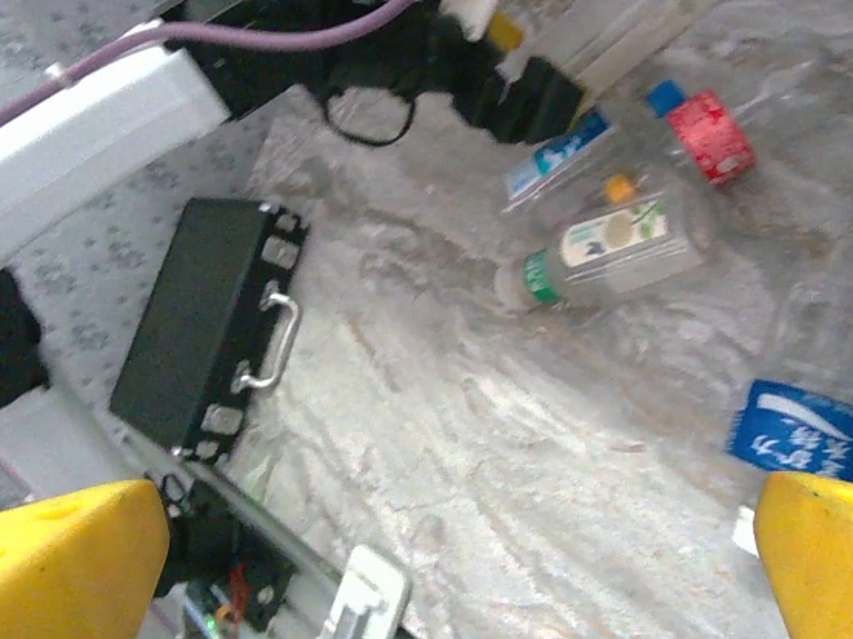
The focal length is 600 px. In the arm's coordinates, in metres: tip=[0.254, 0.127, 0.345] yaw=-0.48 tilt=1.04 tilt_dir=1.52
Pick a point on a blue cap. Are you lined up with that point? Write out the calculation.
Blue cap: pixel (665, 96)
Going straight down, the gripper lands at: (801, 546)
Gap right in the picture ≈ -0.007 m
Gap up in the picture ≈ 0.300 m
Picture right, in the arm's axes = (cos(yaw), sin(yaw)) = (cos(-0.48), sin(-0.48)) = (0.887, -0.462)
Picture up, in the arm's axes = (-sin(yaw), cos(yaw)) = (0.462, 0.887)
Move = gap right × picture right + gap up × picture up = -0.007 × (0.887, -0.462) + 0.300 × (0.462, 0.887) = (0.132, 0.269) m
New position = tip + move = (0.254, 0.127) + (0.132, 0.269) = (0.386, 0.396) m
Distance to move = √(0.132² + 0.269²) = 0.300 m
Lined up (within 0.02 m)? 0.300 ≥ 0.02, so no
